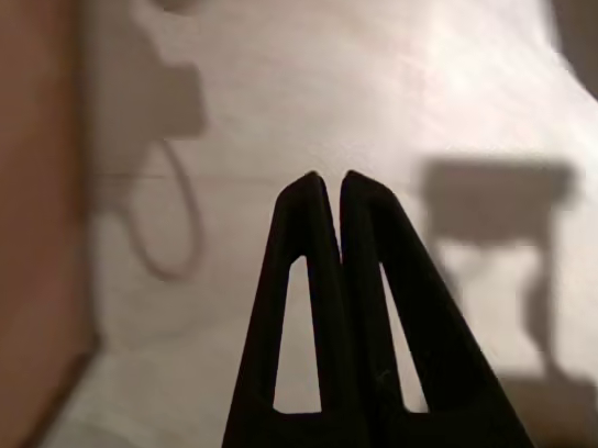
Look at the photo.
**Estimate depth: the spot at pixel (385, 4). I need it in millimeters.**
Around 666 mm.

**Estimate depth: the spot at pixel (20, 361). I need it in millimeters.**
Around 548 mm.

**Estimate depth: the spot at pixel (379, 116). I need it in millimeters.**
Around 688 mm.

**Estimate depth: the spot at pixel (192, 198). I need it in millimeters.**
Around 710 mm.

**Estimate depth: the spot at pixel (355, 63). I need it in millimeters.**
Around 678 mm.

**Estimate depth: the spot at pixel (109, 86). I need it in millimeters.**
Around 684 mm.

